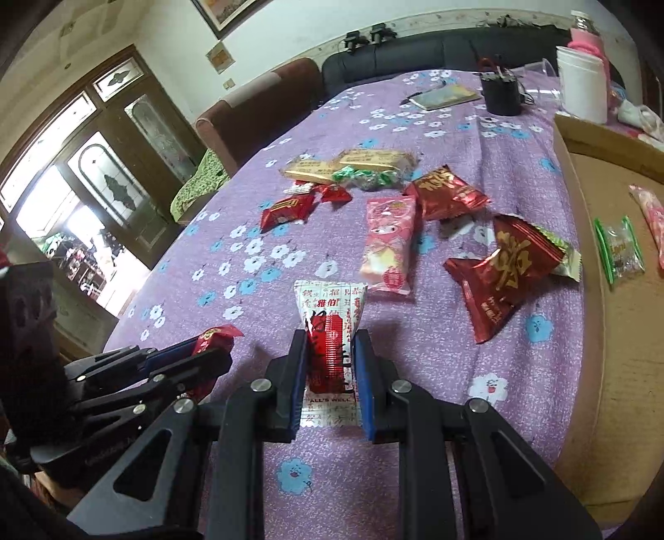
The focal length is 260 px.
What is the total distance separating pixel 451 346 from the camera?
4.82 inches

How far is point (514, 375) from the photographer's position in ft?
0.31

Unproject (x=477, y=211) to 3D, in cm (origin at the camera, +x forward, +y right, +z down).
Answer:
(16.3, 11.0, -4.7)

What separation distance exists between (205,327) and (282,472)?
5.96 inches

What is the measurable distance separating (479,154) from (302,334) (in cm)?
23.0

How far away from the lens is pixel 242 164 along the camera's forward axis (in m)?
1.25

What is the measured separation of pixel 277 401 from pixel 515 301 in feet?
0.40

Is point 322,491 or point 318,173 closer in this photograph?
point 322,491

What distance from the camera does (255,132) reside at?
1.23m

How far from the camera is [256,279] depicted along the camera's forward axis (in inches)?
8.89

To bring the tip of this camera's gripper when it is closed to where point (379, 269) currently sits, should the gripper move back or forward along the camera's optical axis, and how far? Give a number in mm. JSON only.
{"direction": "forward", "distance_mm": 29}

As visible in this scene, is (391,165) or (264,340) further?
(391,165)

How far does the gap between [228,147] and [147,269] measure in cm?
222.1

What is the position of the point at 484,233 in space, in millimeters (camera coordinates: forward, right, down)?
(152, 108, -28)

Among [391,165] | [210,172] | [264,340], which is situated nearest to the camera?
[264,340]

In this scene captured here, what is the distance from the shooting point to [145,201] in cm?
234.1

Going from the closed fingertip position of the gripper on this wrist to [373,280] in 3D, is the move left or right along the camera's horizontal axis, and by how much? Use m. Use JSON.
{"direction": "right", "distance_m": 0.027}

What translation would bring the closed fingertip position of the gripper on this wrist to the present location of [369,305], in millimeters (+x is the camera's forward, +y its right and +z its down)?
(32, 25, -16)

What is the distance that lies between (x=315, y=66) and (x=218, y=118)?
35.48 inches

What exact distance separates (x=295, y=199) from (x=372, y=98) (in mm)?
383

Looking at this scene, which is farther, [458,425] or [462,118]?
[462,118]

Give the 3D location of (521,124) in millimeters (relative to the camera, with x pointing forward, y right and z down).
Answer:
(204, 234, -181)

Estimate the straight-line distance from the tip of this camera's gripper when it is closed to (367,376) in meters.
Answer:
0.05

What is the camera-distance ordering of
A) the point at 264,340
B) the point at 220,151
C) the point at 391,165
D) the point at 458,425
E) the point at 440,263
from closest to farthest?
the point at 458,425
the point at 440,263
the point at 264,340
the point at 391,165
the point at 220,151

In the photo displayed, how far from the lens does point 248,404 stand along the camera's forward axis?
0.07m

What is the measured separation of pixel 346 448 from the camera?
110 mm

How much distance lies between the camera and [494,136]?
20.6cm
